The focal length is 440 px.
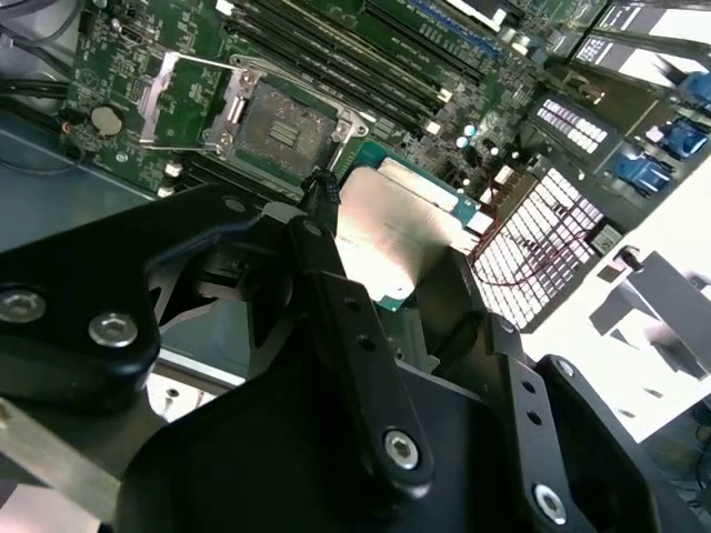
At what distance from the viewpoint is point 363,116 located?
0.307m

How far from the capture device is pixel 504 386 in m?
0.093

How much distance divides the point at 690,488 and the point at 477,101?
2.481 meters

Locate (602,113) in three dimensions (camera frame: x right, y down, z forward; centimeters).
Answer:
(13.0, -7.8, 22.7)

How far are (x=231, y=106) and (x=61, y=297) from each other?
0.259 metres

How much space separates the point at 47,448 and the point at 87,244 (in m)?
0.034

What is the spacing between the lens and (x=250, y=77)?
0.952ft

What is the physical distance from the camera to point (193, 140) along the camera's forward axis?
318 millimetres

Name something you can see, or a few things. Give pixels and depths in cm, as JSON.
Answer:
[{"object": "socket", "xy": [277, 121], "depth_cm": 30.8}, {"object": "cpu", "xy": [388, 239], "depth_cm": 15.9}]

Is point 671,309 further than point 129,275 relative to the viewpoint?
Yes

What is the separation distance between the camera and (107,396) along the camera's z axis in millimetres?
63

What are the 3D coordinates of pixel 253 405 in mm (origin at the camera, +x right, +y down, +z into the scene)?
(-16, 22, 69)

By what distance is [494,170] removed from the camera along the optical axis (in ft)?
1.051

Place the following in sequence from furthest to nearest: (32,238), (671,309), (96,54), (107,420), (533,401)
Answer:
(671,309) → (96,54) → (32,238) → (533,401) → (107,420)

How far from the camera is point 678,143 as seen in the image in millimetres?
196

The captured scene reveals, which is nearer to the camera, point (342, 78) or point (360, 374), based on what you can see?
point (360, 374)

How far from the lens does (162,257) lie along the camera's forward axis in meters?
0.085

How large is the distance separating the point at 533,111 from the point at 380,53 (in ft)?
0.366
